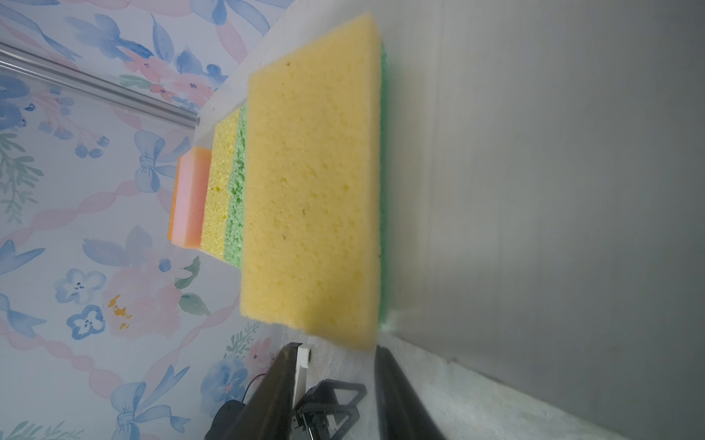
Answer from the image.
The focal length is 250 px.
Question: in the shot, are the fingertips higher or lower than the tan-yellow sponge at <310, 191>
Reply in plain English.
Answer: In the shot, the fingertips appear lower than the tan-yellow sponge at <310, 191>.

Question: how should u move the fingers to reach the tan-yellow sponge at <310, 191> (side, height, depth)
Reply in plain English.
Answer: About 0.8 cm left, 5.2 cm up and 3.5 cm forward.

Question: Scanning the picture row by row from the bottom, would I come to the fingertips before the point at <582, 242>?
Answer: Yes.

